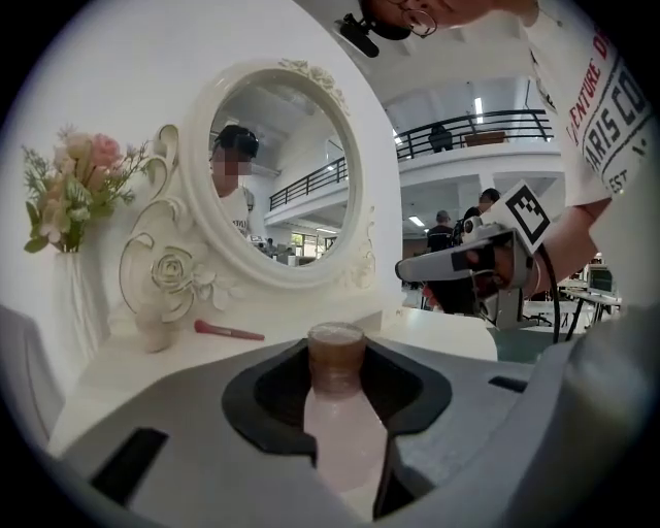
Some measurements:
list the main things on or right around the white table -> There's a vase of flowers, an ornate mirror, a makeup brush, a small pale jar or cup, and a bottle between the gripper's jaws.
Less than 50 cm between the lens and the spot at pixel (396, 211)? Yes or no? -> no
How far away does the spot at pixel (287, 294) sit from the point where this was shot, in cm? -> 32.6
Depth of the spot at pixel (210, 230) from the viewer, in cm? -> 20.5
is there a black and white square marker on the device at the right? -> Yes, there is
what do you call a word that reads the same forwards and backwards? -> A palindrome
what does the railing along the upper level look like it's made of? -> Dark painted metal
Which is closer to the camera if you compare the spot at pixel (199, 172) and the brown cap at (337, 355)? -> brown cap at (337, 355)
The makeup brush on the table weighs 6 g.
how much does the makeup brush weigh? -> The makeup brush weighs 6 g.
